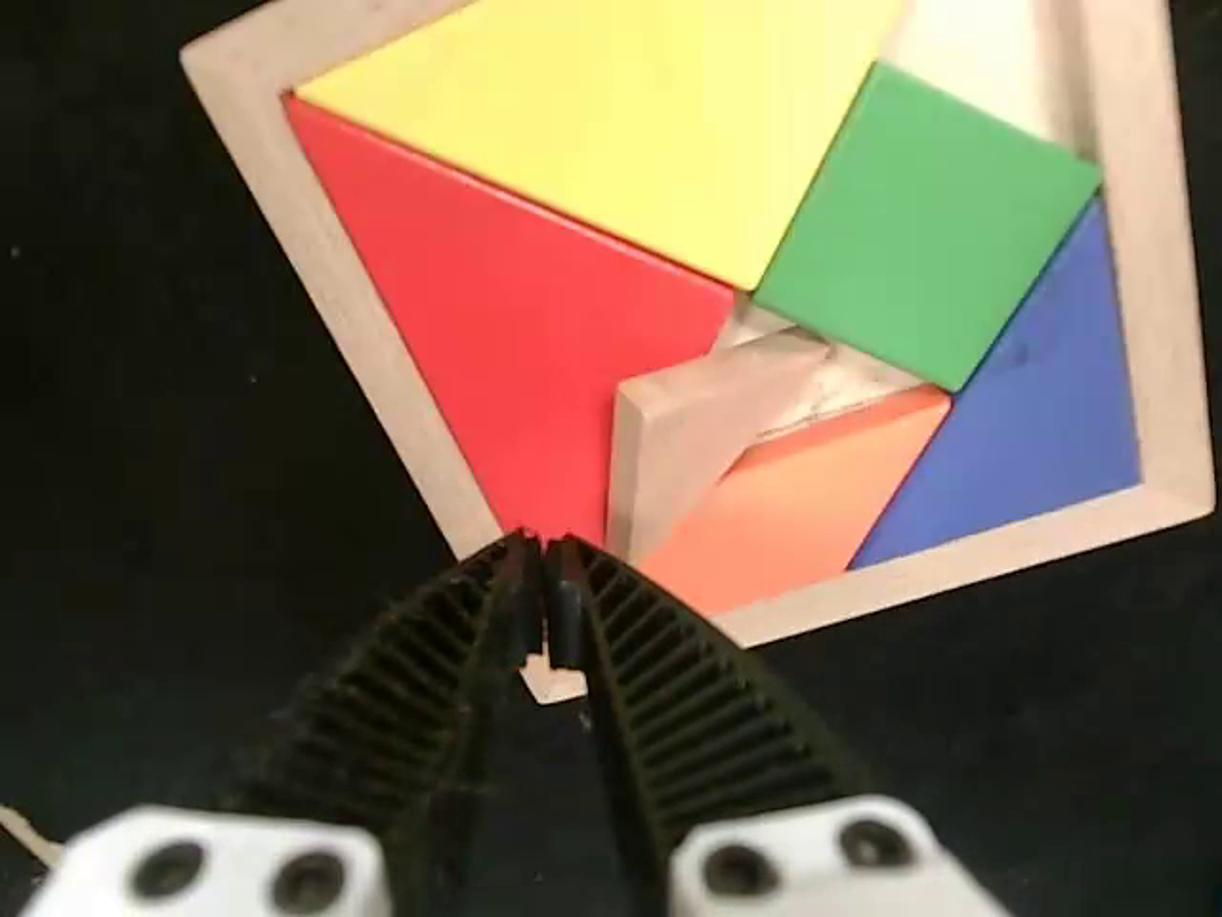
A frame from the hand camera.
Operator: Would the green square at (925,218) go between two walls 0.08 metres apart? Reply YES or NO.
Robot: YES.
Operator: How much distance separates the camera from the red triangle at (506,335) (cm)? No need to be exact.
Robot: 13 centimetres.
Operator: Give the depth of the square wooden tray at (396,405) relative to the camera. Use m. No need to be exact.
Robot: 0.14 metres.
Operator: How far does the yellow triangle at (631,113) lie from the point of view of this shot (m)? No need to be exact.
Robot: 0.12 metres.
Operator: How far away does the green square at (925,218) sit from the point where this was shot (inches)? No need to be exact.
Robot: 5 inches.
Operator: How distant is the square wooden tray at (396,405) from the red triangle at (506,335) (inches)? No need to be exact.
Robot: 1 inch.
